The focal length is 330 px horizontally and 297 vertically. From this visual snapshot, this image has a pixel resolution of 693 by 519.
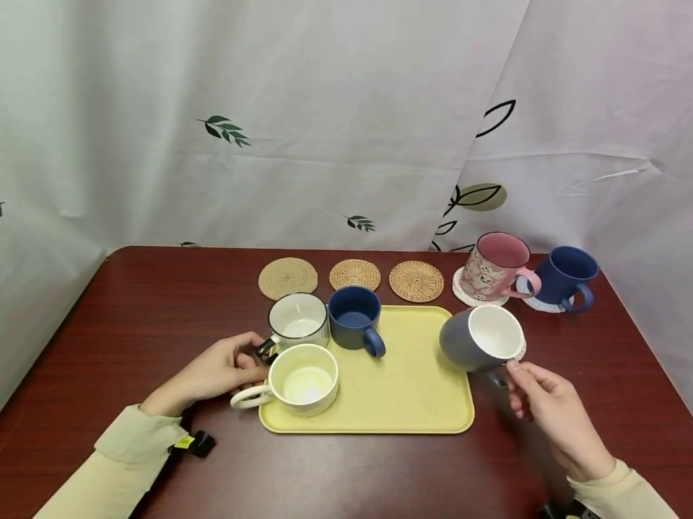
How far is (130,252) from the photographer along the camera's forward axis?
0.68 metres

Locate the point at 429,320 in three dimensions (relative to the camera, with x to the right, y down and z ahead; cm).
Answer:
(14.5, 11.9, 57.7)

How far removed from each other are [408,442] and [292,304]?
0.27 metres

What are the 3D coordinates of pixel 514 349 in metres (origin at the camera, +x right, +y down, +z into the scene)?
(0.213, 0.127, 0.410)

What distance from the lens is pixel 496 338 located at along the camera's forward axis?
16.12 inches

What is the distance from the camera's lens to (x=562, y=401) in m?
0.36

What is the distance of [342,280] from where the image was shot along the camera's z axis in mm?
636

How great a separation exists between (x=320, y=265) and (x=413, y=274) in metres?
0.18

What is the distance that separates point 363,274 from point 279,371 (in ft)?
0.86

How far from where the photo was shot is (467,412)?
0.47 m

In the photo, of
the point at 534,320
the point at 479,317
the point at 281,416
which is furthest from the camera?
the point at 534,320

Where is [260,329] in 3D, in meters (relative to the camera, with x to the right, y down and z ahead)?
(-0.146, 0.132, 0.577)

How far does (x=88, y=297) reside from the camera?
62.2cm

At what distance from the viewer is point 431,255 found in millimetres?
712

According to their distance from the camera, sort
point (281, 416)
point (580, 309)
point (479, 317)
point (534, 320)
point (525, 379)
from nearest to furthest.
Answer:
point (525, 379), point (479, 317), point (281, 416), point (580, 309), point (534, 320)

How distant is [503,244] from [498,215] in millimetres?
104

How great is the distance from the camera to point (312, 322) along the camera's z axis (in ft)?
1.78

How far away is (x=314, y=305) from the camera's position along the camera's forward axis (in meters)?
0.50

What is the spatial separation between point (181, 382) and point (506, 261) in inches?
19.89

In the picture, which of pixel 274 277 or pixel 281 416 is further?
pixel 274 277

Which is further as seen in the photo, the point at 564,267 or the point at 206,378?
the point at 564,267

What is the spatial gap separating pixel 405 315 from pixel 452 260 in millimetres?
196

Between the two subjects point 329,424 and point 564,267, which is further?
point 564,267
